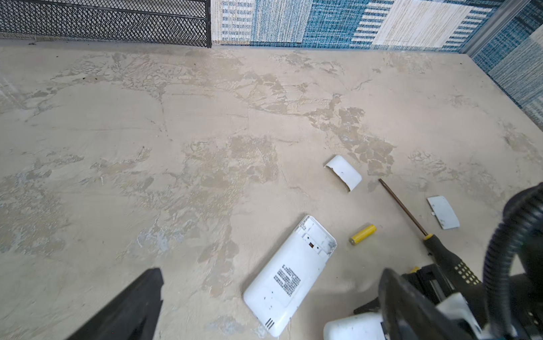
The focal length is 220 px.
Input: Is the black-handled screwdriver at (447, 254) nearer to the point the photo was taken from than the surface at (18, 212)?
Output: Nope.
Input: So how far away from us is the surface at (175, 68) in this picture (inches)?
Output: 15.9 inches.
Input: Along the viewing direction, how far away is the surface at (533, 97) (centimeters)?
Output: 58.1 centimeters.
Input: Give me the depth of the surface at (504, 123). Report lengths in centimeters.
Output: 52.8 centimeters.
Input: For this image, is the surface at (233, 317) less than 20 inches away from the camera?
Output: Yep.
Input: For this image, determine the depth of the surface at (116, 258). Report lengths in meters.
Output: 0.256 meters.
